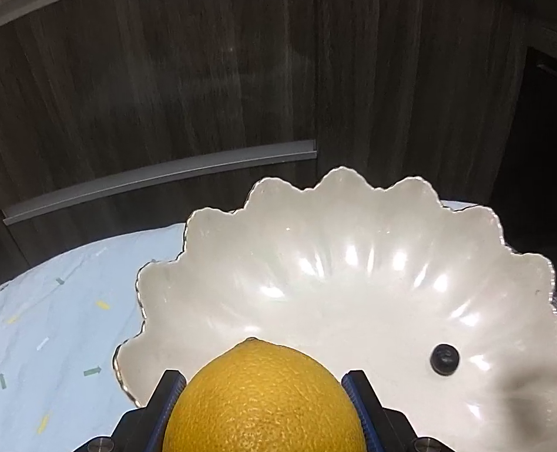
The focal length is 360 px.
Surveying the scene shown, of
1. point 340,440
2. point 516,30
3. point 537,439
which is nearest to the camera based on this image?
point 340,440

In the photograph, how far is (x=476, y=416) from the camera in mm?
186

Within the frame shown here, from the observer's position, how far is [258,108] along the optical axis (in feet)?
1.793

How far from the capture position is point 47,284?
0.297 m

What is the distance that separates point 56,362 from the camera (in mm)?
232

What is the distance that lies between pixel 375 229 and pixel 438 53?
440 mm

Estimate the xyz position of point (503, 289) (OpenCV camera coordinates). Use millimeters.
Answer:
(167, 40, 228)

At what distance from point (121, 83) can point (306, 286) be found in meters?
0.405

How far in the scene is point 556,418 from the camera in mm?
137

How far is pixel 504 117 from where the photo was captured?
0.604 m

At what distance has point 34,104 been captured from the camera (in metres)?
0.436

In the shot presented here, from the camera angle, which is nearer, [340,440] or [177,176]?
[340,440]

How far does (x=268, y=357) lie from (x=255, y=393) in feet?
0.042

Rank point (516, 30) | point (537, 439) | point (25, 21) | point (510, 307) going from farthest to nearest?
point (516, 30)
point (25, 21)
point (510, 307)
point (537, 439)

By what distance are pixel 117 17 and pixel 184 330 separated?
0.435 meters

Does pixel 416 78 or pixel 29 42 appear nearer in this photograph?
pixel 29 42

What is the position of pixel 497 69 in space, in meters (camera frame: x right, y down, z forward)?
(0.418, -0.321, 0.561)

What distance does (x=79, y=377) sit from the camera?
22.3 cm

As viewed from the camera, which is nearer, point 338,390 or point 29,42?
point 338,390

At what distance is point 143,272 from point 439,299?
0.708 ft

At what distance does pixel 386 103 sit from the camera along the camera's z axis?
0.581 metres

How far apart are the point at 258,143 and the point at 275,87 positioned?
0.330ft

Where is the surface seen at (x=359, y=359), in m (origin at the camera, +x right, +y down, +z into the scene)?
(0.056, 0.090, 0.230)
